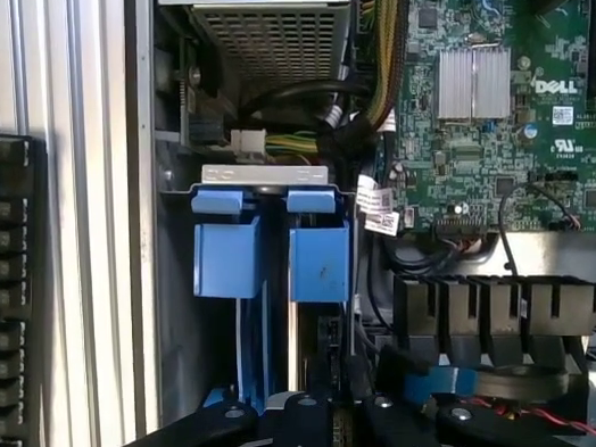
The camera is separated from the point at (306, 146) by 22.3 cm.
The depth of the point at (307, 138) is 22.5 cm.
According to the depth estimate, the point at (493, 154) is 28.9 cm from the camera.
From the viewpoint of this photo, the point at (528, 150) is 28.8 cm away.
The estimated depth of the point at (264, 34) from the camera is 17.1 cm.
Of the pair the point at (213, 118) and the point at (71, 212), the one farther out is the point at (71, 212).
